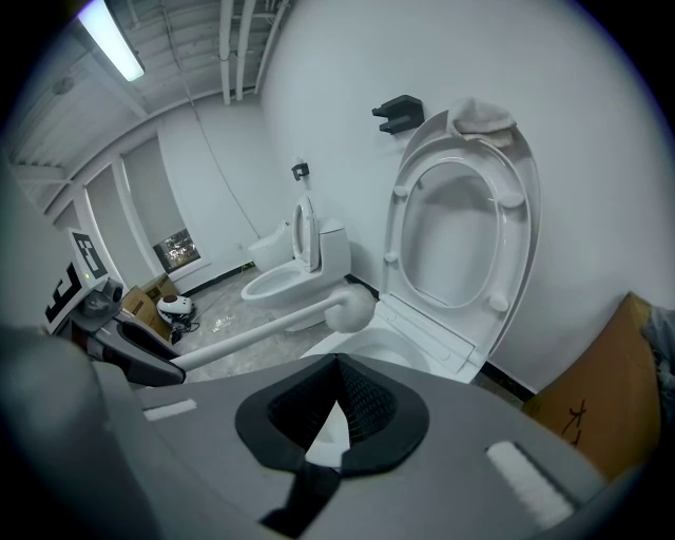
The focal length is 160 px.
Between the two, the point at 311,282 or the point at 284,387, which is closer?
the point at 284,387

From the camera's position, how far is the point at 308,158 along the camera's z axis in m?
1.234

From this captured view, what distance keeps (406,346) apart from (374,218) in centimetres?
70.1

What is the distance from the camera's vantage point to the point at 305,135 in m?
1.110

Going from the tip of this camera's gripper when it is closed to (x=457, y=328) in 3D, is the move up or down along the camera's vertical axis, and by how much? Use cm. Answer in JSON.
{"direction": "down", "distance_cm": 9.1}

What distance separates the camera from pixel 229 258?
225.6 centimetres

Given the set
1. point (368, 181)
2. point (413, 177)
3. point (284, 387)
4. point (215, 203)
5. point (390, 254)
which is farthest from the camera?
point (215, 203)

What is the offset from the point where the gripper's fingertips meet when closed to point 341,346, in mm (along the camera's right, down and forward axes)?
(21, 176, 362)

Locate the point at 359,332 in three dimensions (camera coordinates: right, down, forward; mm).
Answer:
(72, 192, 489)

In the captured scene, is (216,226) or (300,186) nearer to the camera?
(300,186)

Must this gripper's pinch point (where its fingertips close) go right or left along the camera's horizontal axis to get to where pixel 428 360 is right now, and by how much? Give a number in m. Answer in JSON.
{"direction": "right", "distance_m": 0.249}

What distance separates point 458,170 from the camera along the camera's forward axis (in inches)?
11.01

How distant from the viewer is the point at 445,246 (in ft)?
1.223

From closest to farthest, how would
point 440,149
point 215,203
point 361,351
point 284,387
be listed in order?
point 284,387 < point 440,149 < point 361,351 < point 215,203

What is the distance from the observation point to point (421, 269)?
44.8 cm

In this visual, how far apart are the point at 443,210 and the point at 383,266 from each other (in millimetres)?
245

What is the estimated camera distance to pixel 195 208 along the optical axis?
178.2cm

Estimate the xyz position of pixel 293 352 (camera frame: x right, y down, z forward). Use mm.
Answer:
(-276, 517, 948)

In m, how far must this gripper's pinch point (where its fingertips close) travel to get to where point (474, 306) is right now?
0.362

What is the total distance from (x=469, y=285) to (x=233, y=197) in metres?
2.761

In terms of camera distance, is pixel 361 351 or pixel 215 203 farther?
pixel 215 203

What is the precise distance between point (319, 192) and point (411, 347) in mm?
1358

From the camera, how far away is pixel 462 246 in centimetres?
33.2

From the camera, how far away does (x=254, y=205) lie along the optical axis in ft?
7.161

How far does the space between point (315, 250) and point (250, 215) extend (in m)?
1.932

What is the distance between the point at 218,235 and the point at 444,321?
278.0 cm

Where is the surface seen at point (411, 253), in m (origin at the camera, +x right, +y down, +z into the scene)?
(0.227, -0.058, 0.451)
